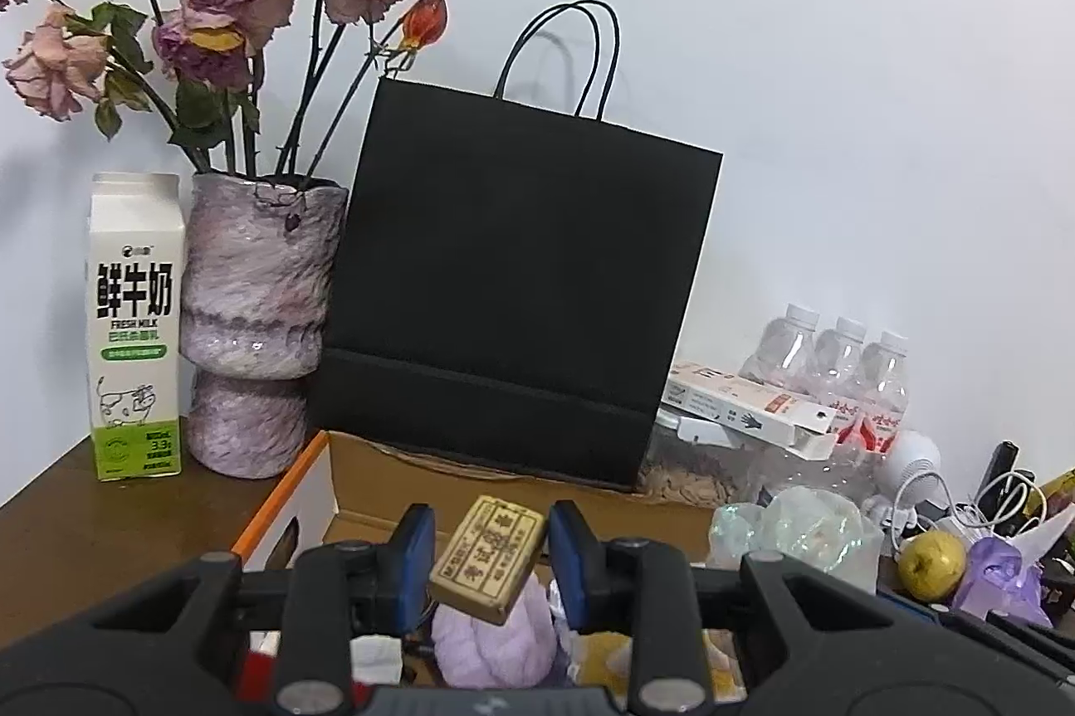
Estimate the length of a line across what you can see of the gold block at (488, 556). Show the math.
Physical size ≈ 2.1 cm
Endpoints: (451, 537), (527, 576)
Size in pixels = sqrt((527 - 451)^2 + (576 - 537)^2) = 85 px
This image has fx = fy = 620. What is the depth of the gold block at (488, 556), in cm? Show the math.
Distance from the camera = focal length * physical size / size in pixels = 620 * 2.1 / 85 = 15.3 cm
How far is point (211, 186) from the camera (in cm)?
40.1
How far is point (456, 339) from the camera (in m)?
0.449
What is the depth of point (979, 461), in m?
0.614
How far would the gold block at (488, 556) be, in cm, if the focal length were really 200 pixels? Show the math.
Distance from the camera = focal length * physical size / size in pixels = 200 * 2.1 / 85 = 4.9 cm
